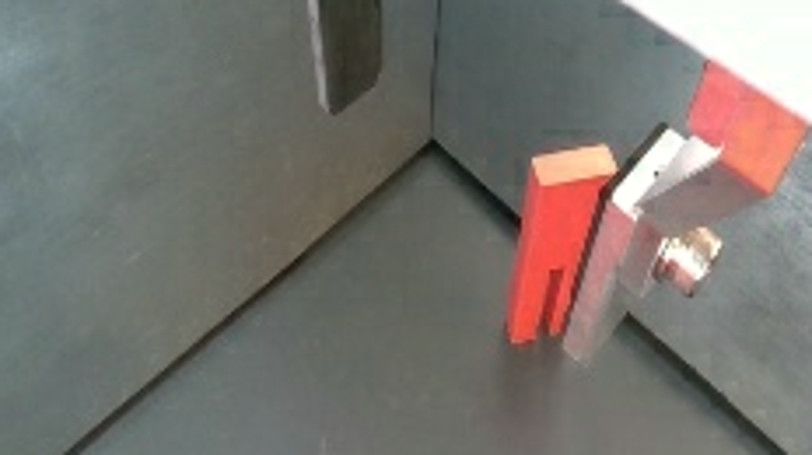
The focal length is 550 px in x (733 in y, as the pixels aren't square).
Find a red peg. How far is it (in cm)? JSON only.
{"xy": [554, 243], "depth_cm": 28.5}
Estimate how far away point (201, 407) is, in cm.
31.6
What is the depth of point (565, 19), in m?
0.36
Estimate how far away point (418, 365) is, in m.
0.33
